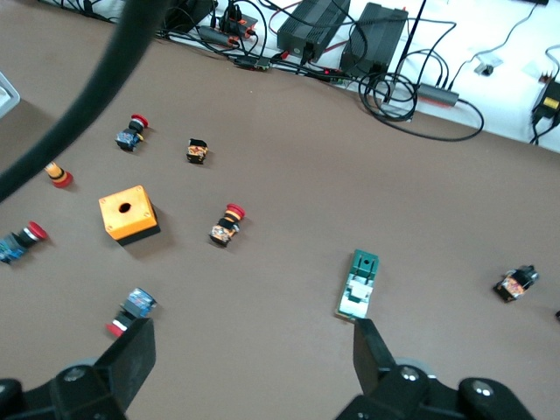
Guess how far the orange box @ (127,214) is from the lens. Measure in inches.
23.3 in

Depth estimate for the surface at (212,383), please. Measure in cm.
52.4 cm

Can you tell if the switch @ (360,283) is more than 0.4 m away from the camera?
yes

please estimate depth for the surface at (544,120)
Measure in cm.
82.2 cm

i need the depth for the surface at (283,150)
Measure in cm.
74.8 cm

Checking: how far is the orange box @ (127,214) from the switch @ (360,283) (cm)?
41.7 cm

